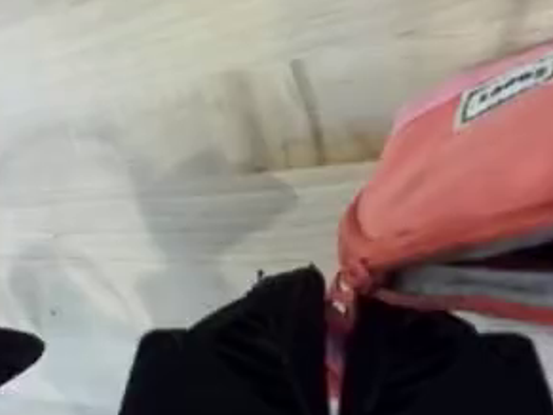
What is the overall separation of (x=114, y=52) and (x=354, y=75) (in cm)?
13.1

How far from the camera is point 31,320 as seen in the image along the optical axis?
1.489ft

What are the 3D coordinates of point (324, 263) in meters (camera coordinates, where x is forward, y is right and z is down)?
(0.313, 0.022, 0.025)

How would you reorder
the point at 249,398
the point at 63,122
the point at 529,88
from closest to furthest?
the point at 249,398 < the point at 529,88 < the point at 63,122

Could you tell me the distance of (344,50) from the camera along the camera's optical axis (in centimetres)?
28.0

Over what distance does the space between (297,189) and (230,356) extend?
0.176 m

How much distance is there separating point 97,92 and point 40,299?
0.150 metres

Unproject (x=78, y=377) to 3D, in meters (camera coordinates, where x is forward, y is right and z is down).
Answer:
(0.443, -0.123, 0.107)

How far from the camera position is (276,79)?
0.302m

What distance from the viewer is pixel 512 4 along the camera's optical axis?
0.784 ft

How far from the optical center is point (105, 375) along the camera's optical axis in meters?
0.427

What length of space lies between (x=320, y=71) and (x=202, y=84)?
0.206 ft

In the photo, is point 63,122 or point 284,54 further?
point 63,122

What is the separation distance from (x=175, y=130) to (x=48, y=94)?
0.288ft

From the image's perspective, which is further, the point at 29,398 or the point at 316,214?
the point at 29,398

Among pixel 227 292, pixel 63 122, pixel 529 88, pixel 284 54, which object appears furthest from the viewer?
pixel 63 122

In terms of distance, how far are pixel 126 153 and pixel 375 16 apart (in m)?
0.156

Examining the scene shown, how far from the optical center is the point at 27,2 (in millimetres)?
374

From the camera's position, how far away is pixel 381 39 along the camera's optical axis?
270 millimetres

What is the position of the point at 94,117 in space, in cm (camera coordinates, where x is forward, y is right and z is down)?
(37.0, -9.3, -4.6)

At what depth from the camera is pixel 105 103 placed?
0.363 metres

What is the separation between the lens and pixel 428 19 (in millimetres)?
257

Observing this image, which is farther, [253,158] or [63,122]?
[63,122]
